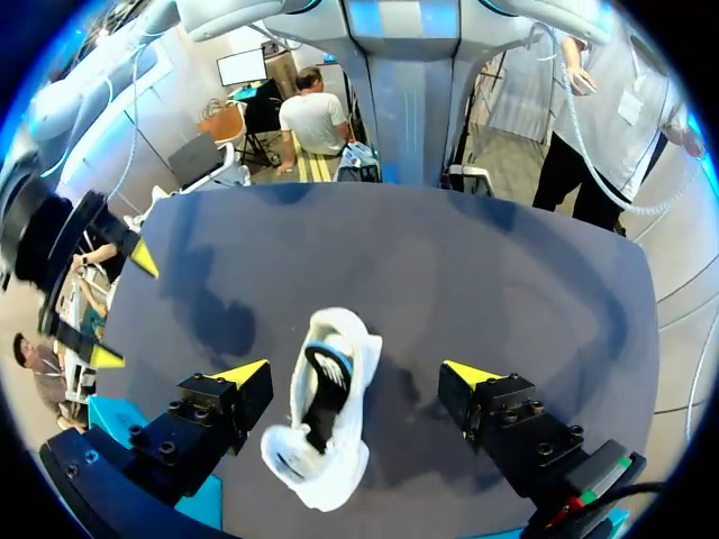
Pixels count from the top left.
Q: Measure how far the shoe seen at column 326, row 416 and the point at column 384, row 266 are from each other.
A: 244mm
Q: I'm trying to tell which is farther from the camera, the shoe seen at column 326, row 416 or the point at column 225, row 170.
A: the point at column 225, row 170
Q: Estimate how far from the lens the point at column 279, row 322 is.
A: 371mm
